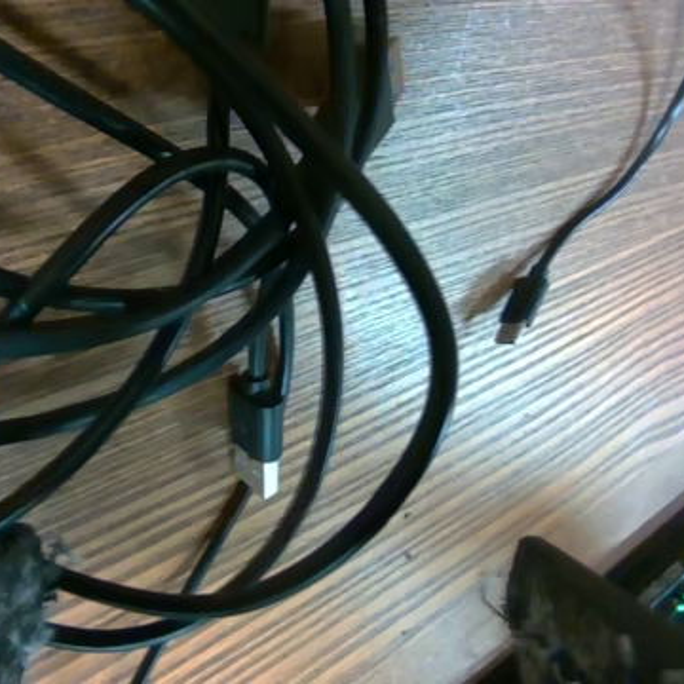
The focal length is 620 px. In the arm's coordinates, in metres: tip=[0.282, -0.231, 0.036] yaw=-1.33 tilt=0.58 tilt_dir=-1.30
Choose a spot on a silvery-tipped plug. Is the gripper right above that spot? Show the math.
Silvery-tipped plug: pixel (259, 441)
Spot straight below the gripper: (152, 413)
Error right in the picture ~ 0.020 m
Error up in the picture ~ -0.009 m
Picture right, in the arm's axes = (cos(yaw), sin(yaw)) = (cos(-1.33), sin(-1.33)) = (0.238, -0.971)
Picture up, in the arm's axes = (-sin(yaw), cos(yaw)) = (0.971, 0.238)
Move = error right * picture right + error up * picture up = 0.020 * (0.238, -0.971) + (-0.009) * (0.971, 0.238) = (-0.004, -0.022) m
New position = tip + move = (0.282, -0.231) + (-0.004, -0.022) = (0.278, -0.253) m
Distance to move = sqrt((-0.004)**2 + (-0.022)**2) = 0.022 m
Lined up (within 0.02 m)? 0.022 >= 0.02, so no
